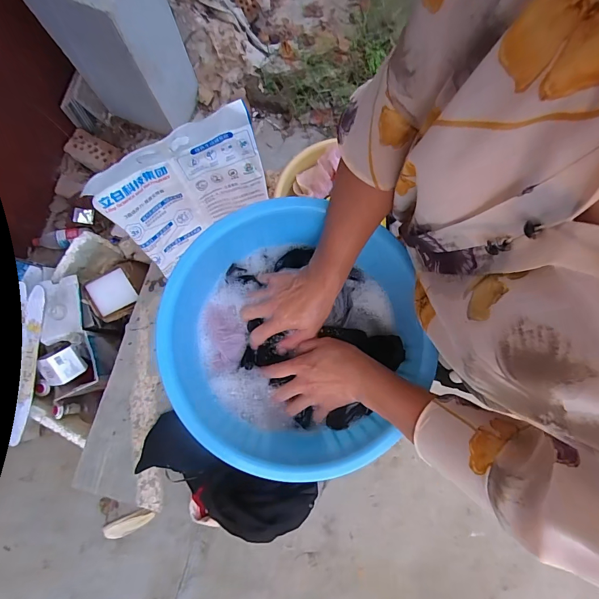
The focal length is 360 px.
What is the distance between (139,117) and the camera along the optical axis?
5.036ft

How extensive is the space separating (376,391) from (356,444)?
8.7 centimetres

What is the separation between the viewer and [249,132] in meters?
0.755

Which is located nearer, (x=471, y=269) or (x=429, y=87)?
(x=429, y=87)

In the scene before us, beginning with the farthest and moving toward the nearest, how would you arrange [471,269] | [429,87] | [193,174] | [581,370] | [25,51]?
[25,51], [193,174], [471,269], [429,87], [581,370]

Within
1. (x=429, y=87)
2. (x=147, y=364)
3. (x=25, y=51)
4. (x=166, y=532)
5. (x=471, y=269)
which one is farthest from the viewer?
(x=166, y=532)

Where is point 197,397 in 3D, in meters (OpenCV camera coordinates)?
(-0.137, 0.131, 0.483)

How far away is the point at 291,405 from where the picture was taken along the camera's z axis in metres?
0.507

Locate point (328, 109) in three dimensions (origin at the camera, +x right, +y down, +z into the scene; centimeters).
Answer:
(14.0, -90.7, 172.2)

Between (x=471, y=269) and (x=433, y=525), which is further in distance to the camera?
(x=433, y=525)

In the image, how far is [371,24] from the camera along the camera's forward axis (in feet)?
6.159

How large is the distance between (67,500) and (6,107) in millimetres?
1424

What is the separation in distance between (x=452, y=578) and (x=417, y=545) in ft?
0.528

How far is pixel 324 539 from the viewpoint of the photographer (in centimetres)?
134.6

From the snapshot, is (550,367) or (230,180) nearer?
(550,367)

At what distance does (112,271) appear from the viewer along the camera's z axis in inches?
43.19

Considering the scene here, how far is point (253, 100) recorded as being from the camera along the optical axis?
65.69 inches

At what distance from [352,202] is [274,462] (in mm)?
322

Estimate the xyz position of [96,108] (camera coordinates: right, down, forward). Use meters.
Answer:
(-0.826, -0.776, 1.463)

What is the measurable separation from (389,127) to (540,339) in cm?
21.7

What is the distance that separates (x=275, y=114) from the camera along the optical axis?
66.58 inches

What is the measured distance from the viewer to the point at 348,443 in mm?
480

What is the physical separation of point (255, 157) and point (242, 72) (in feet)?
3.739
